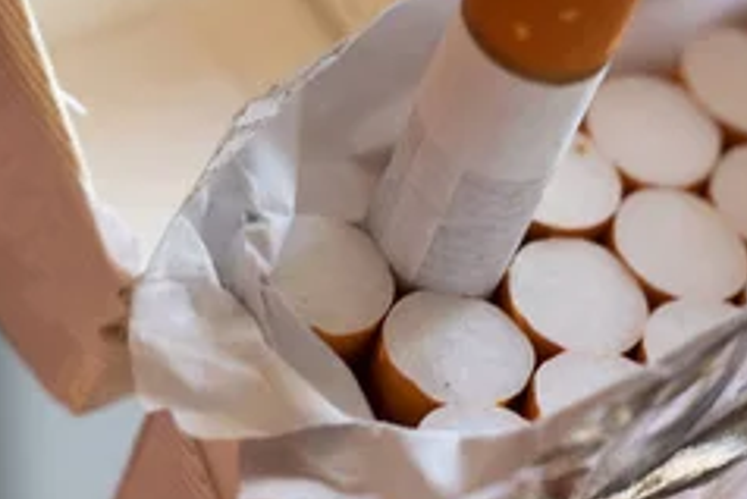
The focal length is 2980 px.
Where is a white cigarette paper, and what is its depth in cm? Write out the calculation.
Position in the image: (472, 167)
Edges: (419, 287), (510, 73)
Span in the image = √((510 − 419)² + (287 − 73)²) = 233 px
Physical span ≈ 1.1 cm
Distance = focal length × physical span ÷ span in the image = 2980 × 1.1 ÷ 233 = 14.1 cm
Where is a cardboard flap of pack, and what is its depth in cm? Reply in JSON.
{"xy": [164, 1], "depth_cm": 18.3}
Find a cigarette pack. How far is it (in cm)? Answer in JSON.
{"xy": [284, 92], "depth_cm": 15.6}
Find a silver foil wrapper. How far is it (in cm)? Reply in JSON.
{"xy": [688, 403], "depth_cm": 14.4}
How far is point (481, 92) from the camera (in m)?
0.14
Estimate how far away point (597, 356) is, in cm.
15.7
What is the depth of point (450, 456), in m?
0.14
